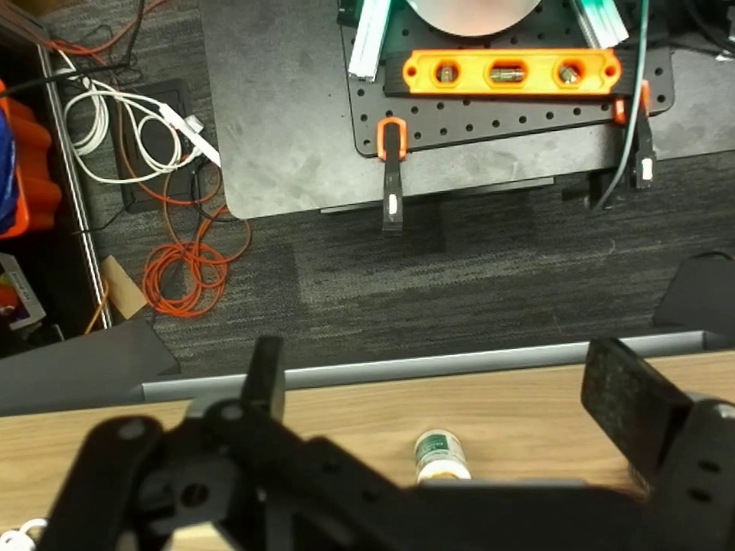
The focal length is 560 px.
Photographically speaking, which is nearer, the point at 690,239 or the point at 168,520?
the point at 168,520

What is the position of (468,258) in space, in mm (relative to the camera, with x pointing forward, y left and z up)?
(1574, -276, 47)

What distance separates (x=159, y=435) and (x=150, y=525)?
0.052 ft

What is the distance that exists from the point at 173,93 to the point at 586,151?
1.34 meters

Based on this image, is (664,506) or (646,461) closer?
(664,506)

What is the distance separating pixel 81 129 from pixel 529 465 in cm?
159.5

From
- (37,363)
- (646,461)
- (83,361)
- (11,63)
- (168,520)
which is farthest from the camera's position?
(11,63)

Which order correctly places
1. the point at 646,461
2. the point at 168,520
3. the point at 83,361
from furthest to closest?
the point at 83,361 > the point at 646,461 > the point at 168,520

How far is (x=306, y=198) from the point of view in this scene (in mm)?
593

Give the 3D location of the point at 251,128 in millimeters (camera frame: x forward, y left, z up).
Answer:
(596, 125, 158)

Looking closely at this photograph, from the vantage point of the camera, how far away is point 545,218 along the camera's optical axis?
1552 millimetres

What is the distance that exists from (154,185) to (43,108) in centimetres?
35.6

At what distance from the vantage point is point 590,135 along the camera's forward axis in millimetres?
570

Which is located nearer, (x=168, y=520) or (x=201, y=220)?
(x=168, y=520)

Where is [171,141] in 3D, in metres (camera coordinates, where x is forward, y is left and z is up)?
(1.593, 0.566, 0.387)

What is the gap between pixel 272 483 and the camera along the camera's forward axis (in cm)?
9.1

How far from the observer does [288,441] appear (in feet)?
0.32

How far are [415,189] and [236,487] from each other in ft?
1.64

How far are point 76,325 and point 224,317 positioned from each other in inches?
16.19

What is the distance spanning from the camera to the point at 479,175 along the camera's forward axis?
58.0 centimetres

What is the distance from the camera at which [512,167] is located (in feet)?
1.89

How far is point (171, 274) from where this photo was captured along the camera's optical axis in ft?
5.33

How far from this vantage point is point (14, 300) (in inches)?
55.28
